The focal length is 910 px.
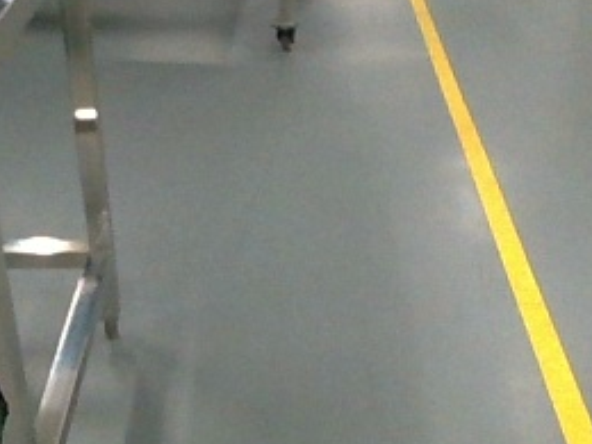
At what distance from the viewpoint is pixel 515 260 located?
1997 millimetres

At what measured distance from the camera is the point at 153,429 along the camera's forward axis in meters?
1.51

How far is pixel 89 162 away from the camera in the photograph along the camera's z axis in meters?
1.53

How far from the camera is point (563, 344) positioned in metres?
1.74

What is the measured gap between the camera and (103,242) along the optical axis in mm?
1605

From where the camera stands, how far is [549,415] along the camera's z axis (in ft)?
5.15
